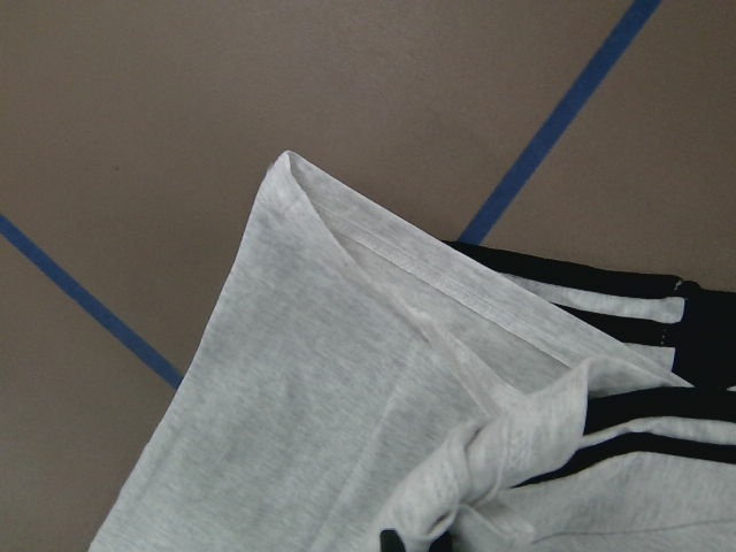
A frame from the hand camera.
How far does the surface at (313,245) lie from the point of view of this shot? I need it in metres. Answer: 0.257 metres.
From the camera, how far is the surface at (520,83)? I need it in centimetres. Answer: 25.0 centimetres.
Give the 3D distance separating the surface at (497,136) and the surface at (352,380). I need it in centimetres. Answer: 13.7 centimetres.
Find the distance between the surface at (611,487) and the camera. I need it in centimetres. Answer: 22.3 centimetres.
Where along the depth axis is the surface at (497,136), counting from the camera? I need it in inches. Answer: 9.9 inches.
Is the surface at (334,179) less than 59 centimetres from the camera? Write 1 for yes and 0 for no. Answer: 1
